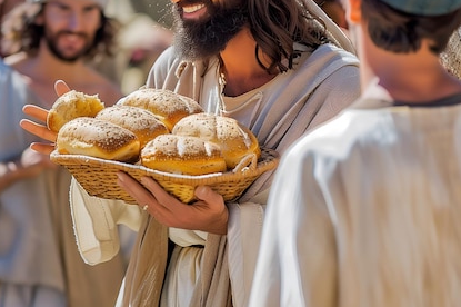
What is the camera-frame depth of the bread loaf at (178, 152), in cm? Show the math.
Edges: (141, 150), (225, 160)
True size parallel to the image plane ≈ 21.1 cm
Apparent size = √((225 − 141)² + (160 − 150)²) = 85 px
Focal length ≈ 1460 px
Distance = focal length × true size / apparent size = 1460 × 21.1 / 85 = 362.4 cm
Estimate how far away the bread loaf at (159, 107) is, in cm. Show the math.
Edges: (116, 103), (202, 111)
True size parallel to the image plane ≈ 23.2 cm
Apparent size = √((202 − 116)² + (111 − 103)²) = 86 px
Distance = focal length × true size / apparent size = 1460 × 23.2 / 86 = 393.9 cm
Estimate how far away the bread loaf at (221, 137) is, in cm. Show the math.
Edges: (190, 115), (257, 157)
True size parallel to the image plane ≈ 20.2 cm
Apparent size = √((257 − 190)² + (157 − 115)²) = 79 px
Distance = focal length × true size / apparent size = 1460 × 20.2 / 79 = 373.3 cm
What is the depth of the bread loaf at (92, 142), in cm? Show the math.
Edges: (57, 134), (140, 145)
True size parallel to the image plane ≈ 21.3 cm
Apparent size = √((140 − 57)² + (145 − 134)²) = 84 px
Distance = focal length × true size / apparent size = 1460 × 21.3 / 84 = 370.2 cm
